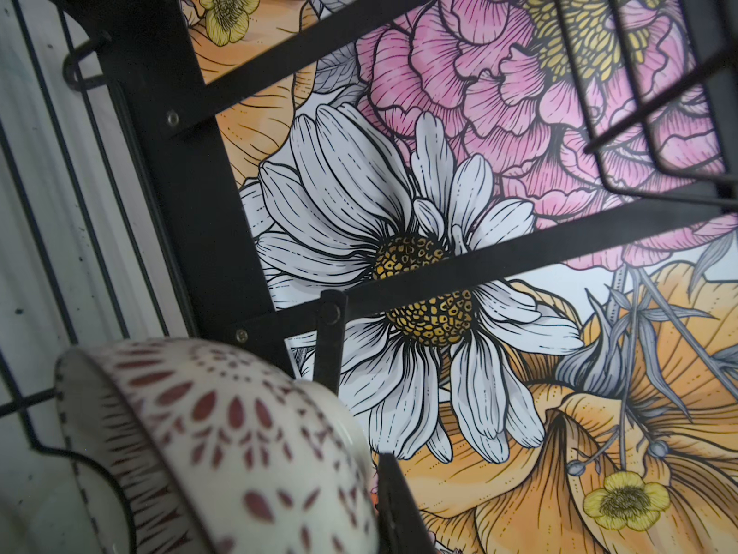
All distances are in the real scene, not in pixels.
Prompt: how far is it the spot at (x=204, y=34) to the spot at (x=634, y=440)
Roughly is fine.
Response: 50 cm

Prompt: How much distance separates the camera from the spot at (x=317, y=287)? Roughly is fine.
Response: 30 cm.

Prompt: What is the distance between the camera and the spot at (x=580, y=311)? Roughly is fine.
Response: 26 cm.

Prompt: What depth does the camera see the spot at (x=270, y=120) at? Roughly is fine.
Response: The depth is 28 cm.

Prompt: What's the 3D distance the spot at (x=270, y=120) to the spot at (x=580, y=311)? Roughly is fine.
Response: About 31 cm, straight-line.

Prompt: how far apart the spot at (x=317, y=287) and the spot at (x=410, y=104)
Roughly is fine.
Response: That's roughly 17 cm.

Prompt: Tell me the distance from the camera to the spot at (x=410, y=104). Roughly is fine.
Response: Close to 26 cm.

